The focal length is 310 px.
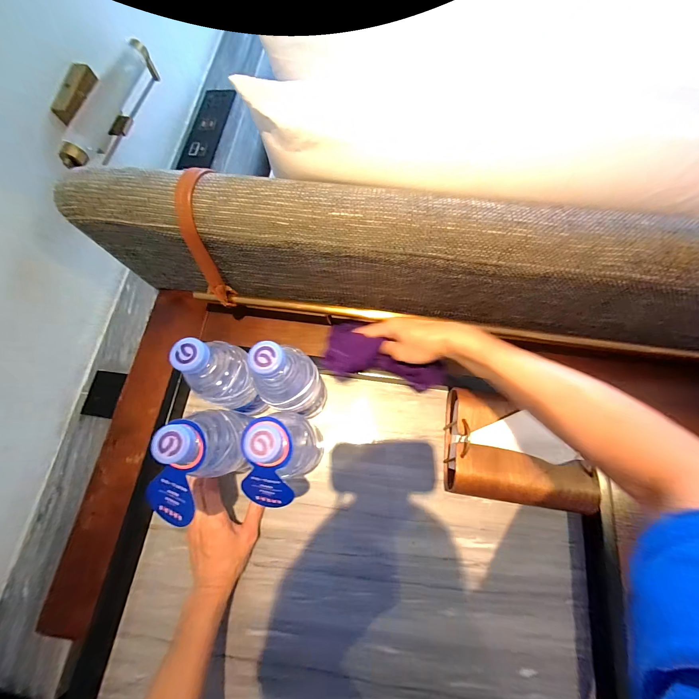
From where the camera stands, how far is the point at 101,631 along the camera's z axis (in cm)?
36.3

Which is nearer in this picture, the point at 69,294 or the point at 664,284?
the point at 664,284

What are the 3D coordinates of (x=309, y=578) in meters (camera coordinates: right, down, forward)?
(-0.050, 0.290, 0.389)

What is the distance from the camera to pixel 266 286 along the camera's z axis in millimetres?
479

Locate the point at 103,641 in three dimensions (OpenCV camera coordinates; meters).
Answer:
(-0.291, 0.346, 0.363)

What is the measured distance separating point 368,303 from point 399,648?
450mm

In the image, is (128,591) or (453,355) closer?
(453,355)

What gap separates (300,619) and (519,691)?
264mm

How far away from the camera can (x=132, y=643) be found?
372mm

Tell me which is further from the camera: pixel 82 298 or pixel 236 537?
pixel 82 298

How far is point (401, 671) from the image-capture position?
364 millimetres

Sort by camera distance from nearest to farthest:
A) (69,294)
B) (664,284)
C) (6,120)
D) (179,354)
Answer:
(179,354) < (664,284) < (6,120) < (69,294)

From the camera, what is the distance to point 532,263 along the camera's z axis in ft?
1.079

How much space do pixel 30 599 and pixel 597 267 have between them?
35.87 inches

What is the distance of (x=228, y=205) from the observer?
1.119 feet

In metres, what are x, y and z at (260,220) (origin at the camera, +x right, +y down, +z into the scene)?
(-0.099, -0.144, 0.342)

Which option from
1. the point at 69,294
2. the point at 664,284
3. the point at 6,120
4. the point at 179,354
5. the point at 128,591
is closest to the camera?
the point at 179,354

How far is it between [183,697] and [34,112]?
2.648 feet

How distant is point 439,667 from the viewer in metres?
0.364

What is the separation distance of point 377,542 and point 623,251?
0.435 meters

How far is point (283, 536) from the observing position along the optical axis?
0.404m

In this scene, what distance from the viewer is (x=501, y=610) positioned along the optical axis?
374 millimetres

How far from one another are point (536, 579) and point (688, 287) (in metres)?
0.381
